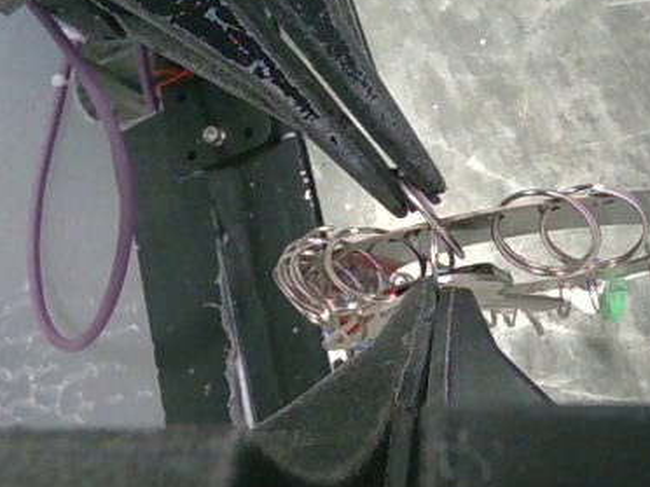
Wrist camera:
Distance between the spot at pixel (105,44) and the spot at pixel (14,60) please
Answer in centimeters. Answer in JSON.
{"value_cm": 8}

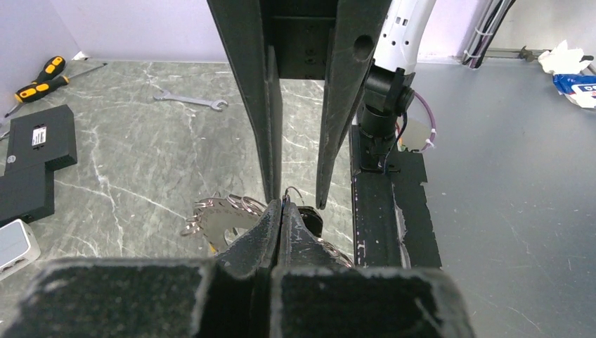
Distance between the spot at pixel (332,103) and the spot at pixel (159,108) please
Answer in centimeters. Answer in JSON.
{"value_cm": 61}

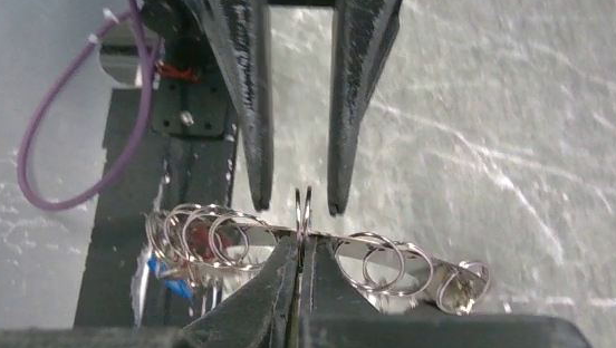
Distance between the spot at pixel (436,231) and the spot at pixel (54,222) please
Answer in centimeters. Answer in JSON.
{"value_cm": 35}

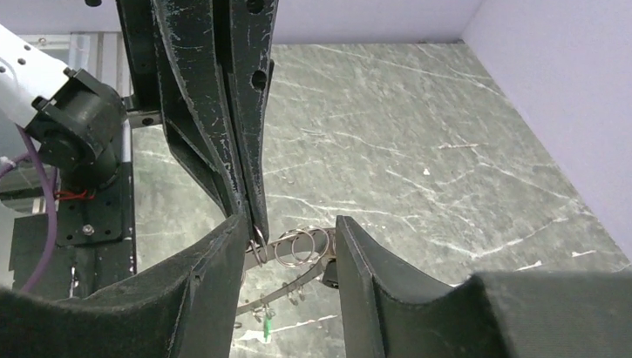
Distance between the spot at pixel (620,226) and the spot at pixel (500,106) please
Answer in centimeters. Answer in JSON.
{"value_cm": 29}

